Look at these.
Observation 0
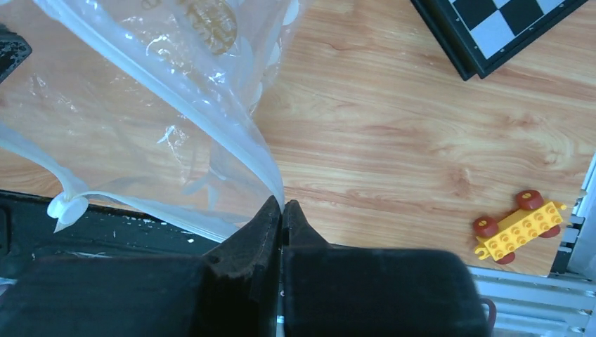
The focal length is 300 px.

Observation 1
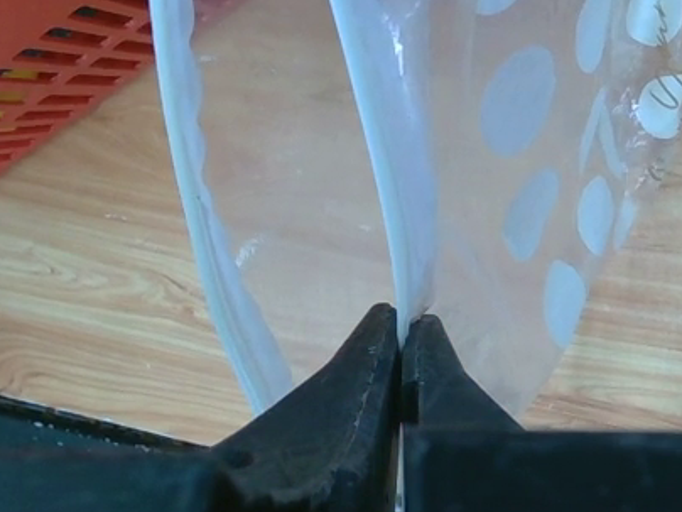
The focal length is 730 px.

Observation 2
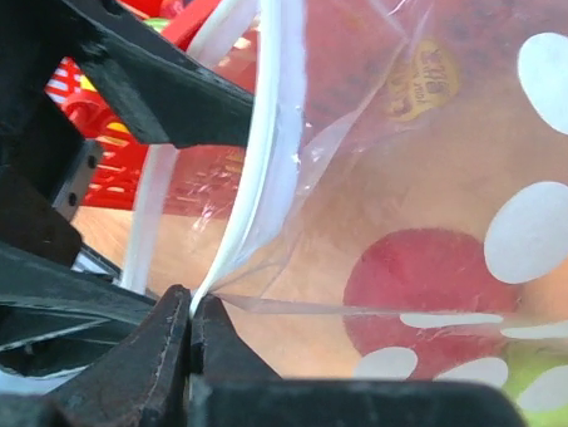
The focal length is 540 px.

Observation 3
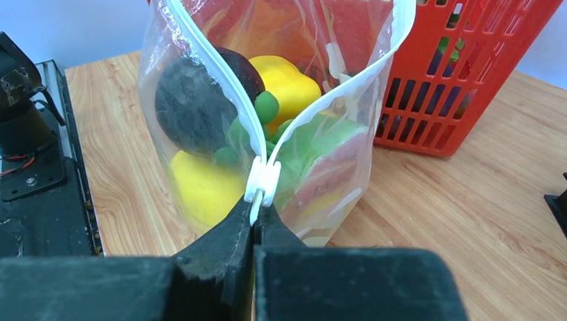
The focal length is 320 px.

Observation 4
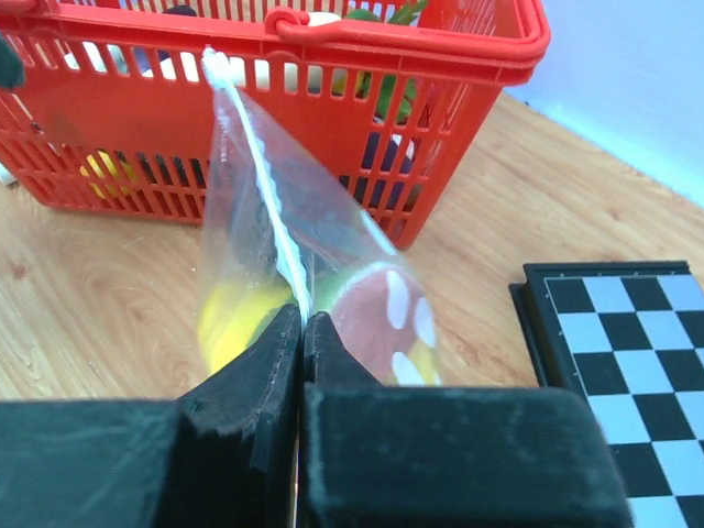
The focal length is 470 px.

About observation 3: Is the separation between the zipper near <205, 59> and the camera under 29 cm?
Yep.
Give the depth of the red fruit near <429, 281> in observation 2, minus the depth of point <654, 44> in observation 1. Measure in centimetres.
-13.9 cm.
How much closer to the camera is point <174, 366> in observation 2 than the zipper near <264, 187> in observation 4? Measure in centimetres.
7.4 cm.
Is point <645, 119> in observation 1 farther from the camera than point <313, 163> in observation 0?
Nope.
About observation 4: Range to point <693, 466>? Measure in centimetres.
Around 35.0 cm.
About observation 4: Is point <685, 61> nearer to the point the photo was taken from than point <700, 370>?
Nope.
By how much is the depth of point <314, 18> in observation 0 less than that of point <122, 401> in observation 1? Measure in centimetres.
8.1 cm.
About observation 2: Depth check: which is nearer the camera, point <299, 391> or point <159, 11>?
Point <299, 391>.
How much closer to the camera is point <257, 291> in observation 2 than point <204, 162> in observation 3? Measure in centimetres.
2.4 cm.
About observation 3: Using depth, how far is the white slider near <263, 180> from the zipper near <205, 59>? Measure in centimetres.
Around 5.6 cm.
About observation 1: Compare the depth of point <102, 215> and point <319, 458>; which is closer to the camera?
Point <319, 458>.
